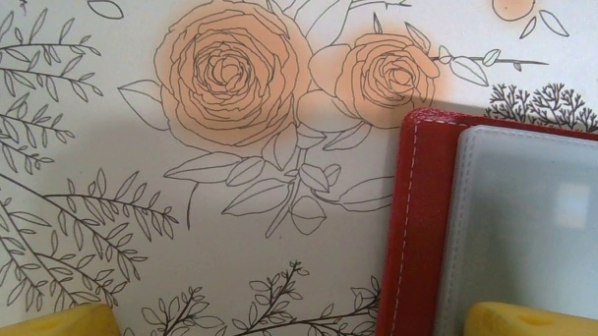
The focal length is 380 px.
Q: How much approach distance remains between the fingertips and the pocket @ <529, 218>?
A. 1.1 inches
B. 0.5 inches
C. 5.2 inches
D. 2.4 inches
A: B
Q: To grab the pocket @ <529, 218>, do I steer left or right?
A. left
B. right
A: B
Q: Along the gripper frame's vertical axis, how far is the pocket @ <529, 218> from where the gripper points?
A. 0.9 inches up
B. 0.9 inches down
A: A
